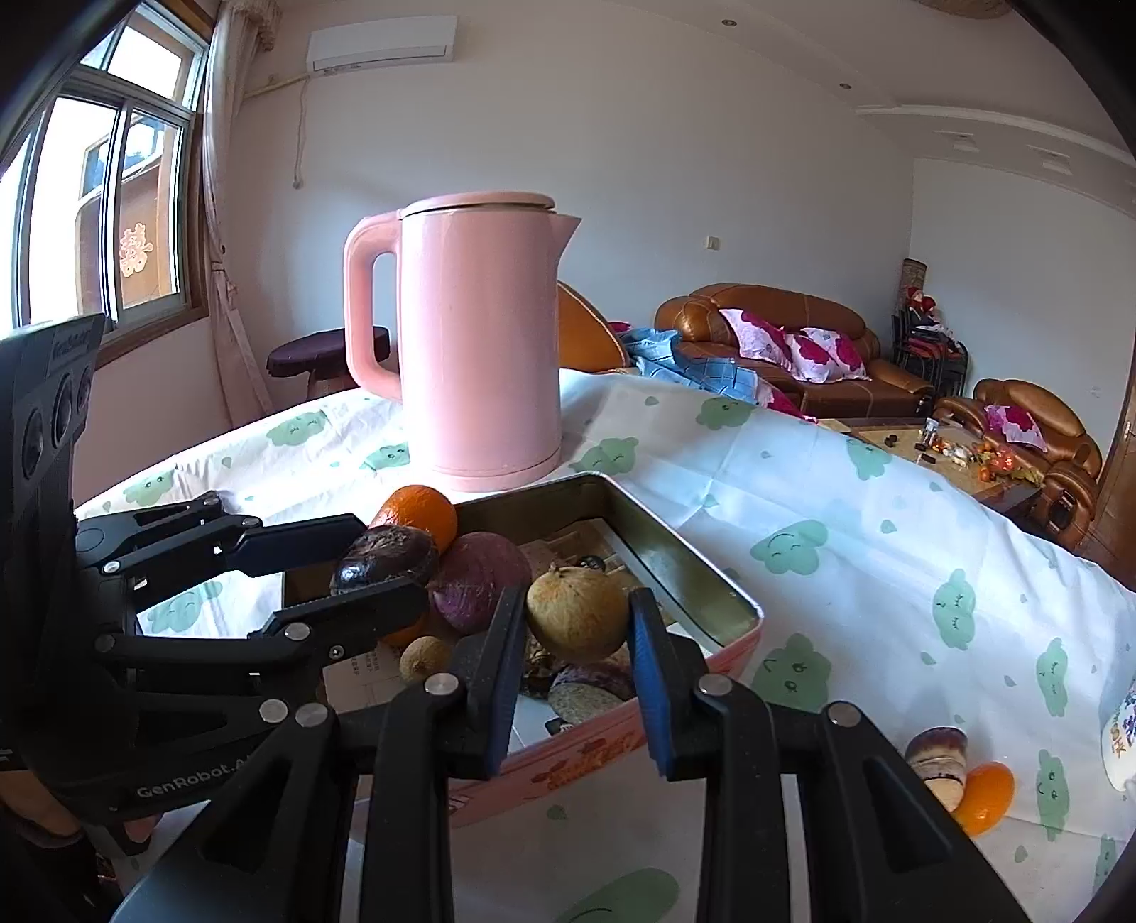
Q: If you moved straight from the lens to each object at the same pace, which trip, to the small yellow-brown fruit at (577, 610) or the pink jug, would be quicker?
A: the small yellow-brown fruit
Q: Which of the small yellow-brown fruit at (577, 610) or the pink jug could a straight wire from the camera reach only using the longer length?
A: the pink jug
